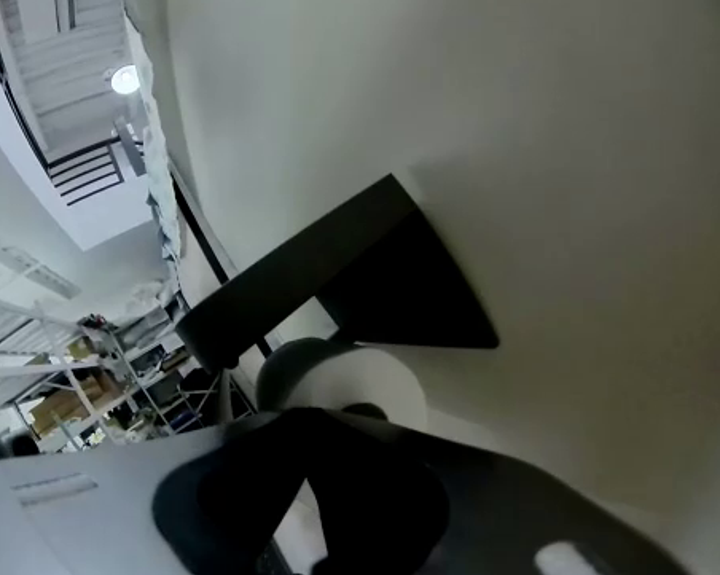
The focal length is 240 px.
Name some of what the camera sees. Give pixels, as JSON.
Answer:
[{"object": "holder", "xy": [348, 281]}, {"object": "toilet paper roll", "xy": [354, 376]}]

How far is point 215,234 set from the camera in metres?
0.610

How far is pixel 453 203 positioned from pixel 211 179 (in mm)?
404

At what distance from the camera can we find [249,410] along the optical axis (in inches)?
77.77

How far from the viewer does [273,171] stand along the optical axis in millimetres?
175

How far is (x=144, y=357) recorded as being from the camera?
2166 mm

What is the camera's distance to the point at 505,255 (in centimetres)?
8.7

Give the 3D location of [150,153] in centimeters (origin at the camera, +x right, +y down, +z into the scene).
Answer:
(-69.3, -47.5, 56.8)

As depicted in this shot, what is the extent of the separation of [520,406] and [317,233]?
0.452ft

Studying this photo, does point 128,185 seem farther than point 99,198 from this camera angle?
Yes

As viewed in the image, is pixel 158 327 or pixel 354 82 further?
pixel 158 327

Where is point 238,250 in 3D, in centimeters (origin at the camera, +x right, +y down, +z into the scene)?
(-25.8, -8.0, 46.7)

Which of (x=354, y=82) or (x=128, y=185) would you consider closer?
(x=354, y=82)

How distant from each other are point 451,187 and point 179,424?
11.455 feet

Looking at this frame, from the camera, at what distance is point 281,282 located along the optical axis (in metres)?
0.071

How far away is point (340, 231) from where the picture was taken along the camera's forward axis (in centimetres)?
8.1

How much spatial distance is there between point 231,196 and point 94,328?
9.615 feet

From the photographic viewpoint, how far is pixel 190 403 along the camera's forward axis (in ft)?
5.636
